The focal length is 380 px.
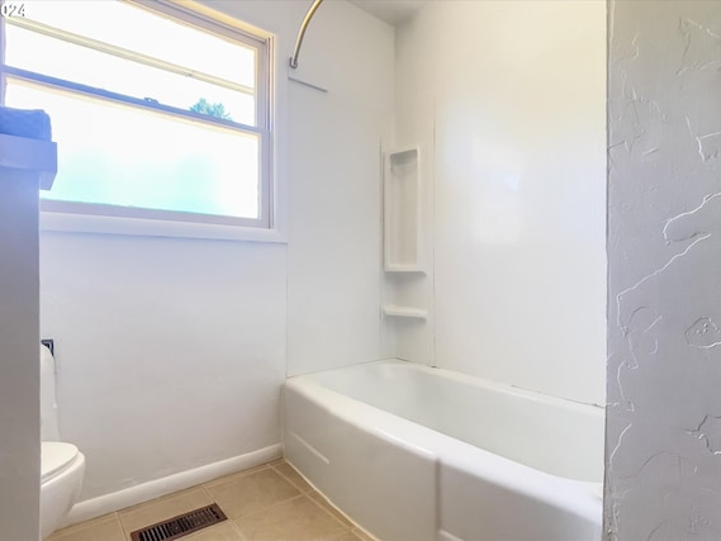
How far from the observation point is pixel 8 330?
0.51 meters

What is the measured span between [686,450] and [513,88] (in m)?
1.82

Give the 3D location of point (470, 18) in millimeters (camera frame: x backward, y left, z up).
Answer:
(-2033, -601, 1369)

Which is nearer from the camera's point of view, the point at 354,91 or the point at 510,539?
the point at 510,539

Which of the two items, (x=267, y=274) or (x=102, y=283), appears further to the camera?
(x=267, y=274)

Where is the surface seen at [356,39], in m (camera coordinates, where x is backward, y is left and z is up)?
(-2.34, 0.02, 1.42)

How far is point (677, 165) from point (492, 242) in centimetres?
151

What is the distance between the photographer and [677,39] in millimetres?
454

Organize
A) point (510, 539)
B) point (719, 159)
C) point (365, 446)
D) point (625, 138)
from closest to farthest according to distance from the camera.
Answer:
1. point (719, 159)
2. point (625, 138)
3. point (510, 539)
4. point (365, 446)

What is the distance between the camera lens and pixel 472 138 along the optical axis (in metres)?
2.03

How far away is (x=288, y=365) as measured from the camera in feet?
6.87

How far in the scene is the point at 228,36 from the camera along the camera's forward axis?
6.48ft

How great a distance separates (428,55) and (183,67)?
1.38m

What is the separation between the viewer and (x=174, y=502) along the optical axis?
1.67 meters

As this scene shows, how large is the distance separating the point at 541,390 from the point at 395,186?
4.81ft

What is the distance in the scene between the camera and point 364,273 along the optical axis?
2.41 meters

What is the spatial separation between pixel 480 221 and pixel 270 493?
1664mm

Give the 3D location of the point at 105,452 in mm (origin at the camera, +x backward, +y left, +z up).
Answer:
(-1601, 1042, -749)

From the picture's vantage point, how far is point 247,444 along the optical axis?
1.96 meters

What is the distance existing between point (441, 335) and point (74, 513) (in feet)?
5.98

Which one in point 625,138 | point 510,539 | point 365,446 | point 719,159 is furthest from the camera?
point 365,446

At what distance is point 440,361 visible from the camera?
2218 millimetres

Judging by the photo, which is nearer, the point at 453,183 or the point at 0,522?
the point at 0,522
